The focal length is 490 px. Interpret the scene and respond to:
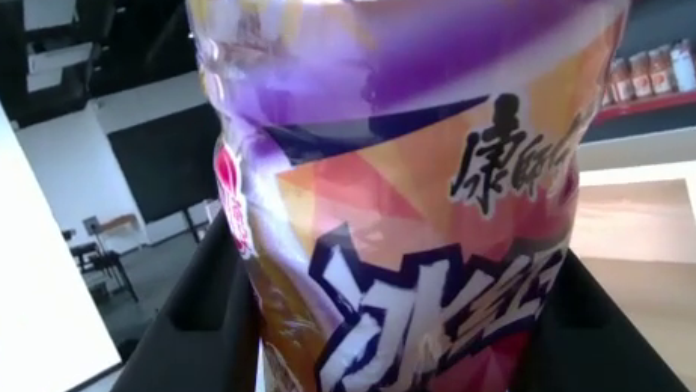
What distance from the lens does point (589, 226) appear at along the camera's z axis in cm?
64.2

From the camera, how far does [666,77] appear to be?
1737 mm

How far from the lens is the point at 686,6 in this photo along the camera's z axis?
1.755 metres

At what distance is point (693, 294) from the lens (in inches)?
19.44

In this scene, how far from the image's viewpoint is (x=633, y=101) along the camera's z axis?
183.8 centimetres

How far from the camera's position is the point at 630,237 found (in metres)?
0.600
